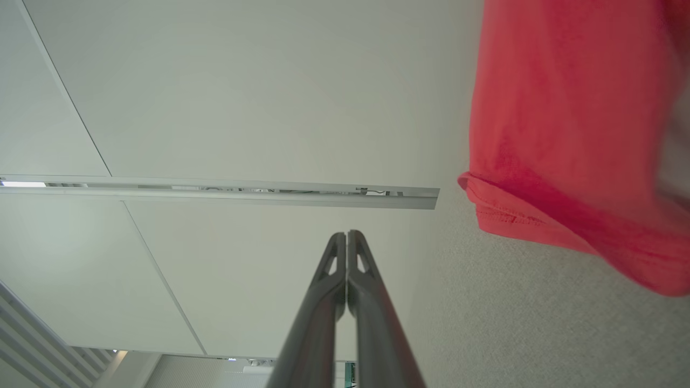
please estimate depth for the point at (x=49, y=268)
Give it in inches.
38
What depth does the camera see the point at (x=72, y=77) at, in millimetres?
622
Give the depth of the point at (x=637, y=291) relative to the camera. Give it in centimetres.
13
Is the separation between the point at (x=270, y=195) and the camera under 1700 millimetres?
yes
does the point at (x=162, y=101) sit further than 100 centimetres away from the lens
no
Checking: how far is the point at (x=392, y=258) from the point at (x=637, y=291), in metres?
0.82
